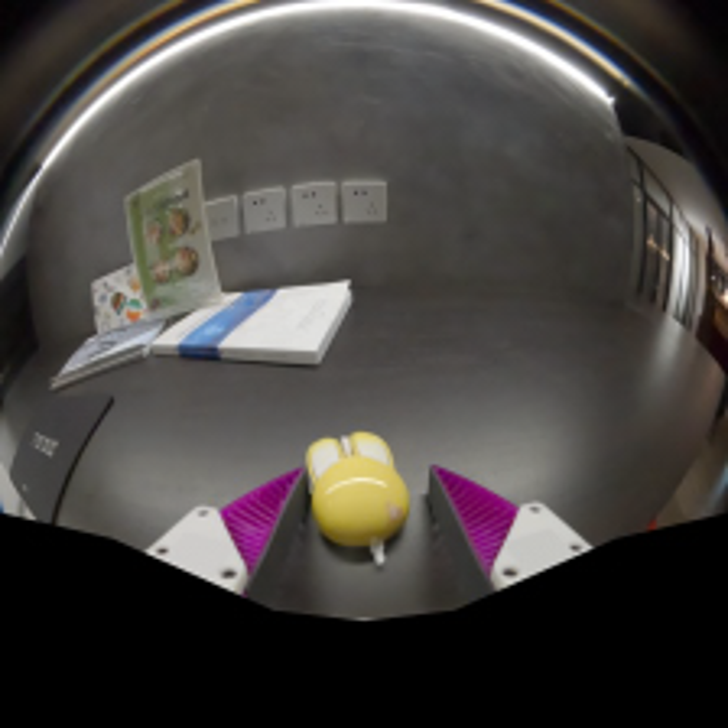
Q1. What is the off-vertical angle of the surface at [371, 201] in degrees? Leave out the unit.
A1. 0

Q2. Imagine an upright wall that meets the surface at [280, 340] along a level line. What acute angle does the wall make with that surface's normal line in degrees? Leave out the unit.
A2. 2

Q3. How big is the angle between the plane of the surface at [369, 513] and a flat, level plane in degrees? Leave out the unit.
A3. 44

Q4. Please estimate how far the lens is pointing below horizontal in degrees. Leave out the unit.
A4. 32

